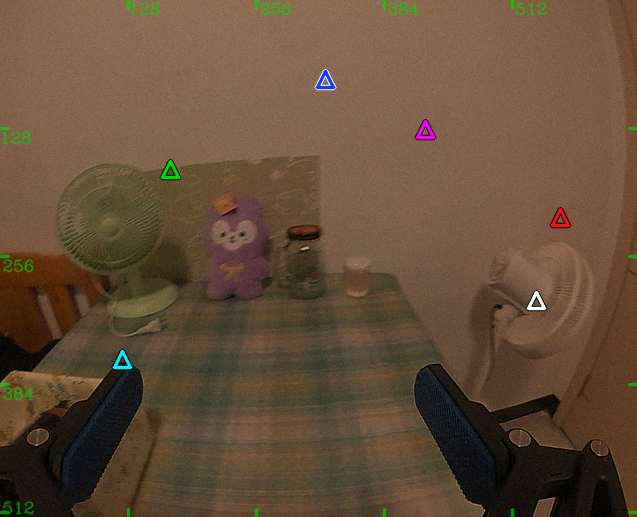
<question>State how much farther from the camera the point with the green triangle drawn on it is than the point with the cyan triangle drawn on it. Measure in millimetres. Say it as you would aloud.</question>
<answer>two hundred five millimetres</answer>
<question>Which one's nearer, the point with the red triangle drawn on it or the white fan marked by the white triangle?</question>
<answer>the white fan marked by the white triangle</answer>
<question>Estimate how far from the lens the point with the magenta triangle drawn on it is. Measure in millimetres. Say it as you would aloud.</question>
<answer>seven hundred millimetres</answer>
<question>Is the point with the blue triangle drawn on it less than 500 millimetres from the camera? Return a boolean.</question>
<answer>false</answer>
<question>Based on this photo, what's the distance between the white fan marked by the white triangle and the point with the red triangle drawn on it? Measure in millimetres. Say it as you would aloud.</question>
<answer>three hundred fifty-six millimetres</answer>
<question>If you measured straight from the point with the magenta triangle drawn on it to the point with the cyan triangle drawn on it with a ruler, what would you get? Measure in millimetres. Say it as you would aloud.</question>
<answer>seven hundred eighty-one millimetres</answer>
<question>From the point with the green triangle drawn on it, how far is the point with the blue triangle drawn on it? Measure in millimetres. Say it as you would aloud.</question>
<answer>four hundred millimetres</answer>
